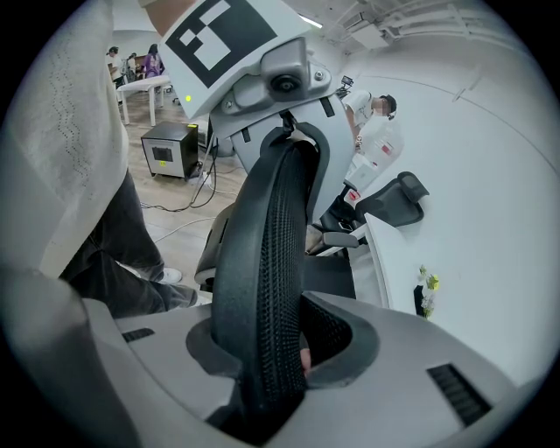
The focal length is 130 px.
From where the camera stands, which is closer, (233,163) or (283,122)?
(283,122)

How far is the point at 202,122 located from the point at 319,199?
2333 mm

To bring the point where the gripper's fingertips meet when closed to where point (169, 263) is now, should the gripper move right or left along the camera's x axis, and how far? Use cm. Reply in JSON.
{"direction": "left", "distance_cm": 98.4}

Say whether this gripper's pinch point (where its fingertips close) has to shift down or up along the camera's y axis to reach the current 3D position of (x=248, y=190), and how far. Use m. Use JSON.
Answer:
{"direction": "up", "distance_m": 0.075}

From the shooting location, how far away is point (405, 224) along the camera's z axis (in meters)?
0.95

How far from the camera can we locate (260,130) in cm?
11.0

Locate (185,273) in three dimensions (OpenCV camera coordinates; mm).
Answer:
(-835, 417, 974)

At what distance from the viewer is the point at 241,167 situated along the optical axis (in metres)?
1.86

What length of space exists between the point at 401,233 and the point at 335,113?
145.4 cm

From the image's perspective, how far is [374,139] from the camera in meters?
1.31

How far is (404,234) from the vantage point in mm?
1039

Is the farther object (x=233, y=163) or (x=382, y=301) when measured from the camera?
(x=233, y=163)

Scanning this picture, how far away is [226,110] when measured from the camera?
0.09m

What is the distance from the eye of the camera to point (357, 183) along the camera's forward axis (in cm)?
161.4

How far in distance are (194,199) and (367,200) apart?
6.519 feet

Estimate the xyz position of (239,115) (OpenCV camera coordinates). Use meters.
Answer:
(-0.039, -0.103, 0.099)

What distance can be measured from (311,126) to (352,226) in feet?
4.56

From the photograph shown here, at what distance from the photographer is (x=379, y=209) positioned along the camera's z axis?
123.7 cm

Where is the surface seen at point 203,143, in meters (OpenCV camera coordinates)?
(-1.195, -1.248, 1.665)

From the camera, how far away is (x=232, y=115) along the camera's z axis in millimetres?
100

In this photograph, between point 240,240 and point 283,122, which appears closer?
point 240,240

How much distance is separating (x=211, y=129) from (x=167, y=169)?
2.744 feet

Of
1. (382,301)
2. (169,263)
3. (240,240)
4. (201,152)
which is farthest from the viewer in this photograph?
(201,152)

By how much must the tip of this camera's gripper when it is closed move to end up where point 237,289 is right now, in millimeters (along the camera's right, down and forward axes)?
(-14, -23, -48)

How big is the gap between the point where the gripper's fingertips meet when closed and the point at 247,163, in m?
0.12

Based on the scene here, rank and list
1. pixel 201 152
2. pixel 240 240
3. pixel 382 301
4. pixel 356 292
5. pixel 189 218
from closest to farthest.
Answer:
pixel 240 240 → pixel 382 301 → pixel 189 218 → pixel 356 292 → pixel 201 152

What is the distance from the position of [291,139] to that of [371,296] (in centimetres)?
172.5
